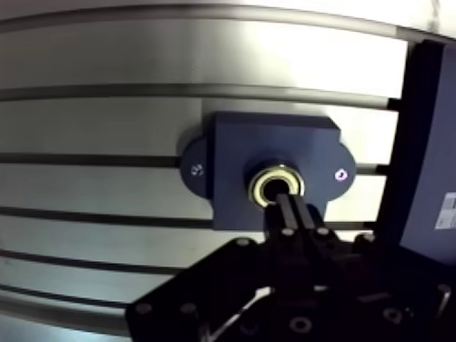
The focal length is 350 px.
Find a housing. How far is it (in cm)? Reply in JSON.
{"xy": [234, 150], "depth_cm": 20.4}
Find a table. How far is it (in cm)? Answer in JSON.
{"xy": [71, 118], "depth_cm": 21.9}
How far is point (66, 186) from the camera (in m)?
0.243
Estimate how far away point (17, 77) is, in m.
0.203
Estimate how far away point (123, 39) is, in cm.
19.6
